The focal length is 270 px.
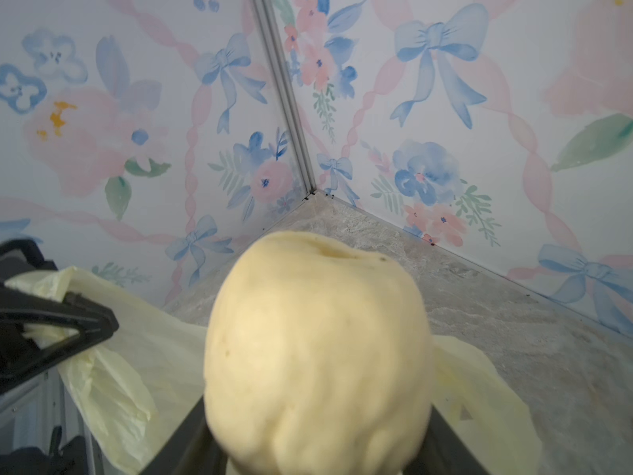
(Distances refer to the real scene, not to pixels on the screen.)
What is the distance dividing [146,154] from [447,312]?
67.2 centimetres

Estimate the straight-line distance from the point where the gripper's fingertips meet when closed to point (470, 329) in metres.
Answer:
0.47

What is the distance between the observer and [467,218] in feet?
1.74

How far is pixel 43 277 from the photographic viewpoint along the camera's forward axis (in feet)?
0.52

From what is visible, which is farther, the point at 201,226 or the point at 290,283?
the point at 201,226

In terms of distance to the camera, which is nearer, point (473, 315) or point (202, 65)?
point (473, 315)

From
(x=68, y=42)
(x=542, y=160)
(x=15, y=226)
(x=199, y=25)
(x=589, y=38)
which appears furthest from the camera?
(x=199, y=25)

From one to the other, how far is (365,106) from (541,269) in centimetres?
44.1

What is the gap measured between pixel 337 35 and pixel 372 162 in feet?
0.81

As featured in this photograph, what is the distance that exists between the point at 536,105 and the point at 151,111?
26.09 inches

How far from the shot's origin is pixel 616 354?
391 millimetres

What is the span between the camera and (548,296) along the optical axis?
485mm

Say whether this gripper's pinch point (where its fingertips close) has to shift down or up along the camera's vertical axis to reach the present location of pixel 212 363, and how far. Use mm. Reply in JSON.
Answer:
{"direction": "up", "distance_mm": 23}

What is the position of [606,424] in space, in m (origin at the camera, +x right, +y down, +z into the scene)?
(0.381, 0.228, 0.343)

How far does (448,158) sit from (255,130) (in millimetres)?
476

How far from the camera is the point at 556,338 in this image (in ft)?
1.39

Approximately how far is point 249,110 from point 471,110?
1.641 feet

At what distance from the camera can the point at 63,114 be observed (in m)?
0.46

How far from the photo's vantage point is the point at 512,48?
343mm

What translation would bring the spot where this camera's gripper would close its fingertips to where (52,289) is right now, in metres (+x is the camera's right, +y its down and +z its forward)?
(-0.153, -0.023, 0.058)

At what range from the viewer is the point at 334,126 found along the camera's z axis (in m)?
0.66

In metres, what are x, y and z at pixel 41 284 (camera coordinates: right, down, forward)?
(-0.157, 0.025, 0.154)

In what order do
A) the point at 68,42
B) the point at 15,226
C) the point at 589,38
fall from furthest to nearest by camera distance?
the point at 15,226, the point at 68,42, the point at 589,38

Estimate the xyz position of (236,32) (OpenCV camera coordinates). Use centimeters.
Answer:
(-17.5, -42.2, 58.8)

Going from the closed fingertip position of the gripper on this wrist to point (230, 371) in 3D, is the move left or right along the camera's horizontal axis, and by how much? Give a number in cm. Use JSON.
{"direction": "left", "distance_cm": 2.1}

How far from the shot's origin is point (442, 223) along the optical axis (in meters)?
0.58

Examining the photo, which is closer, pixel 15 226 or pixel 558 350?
pixel 558 350
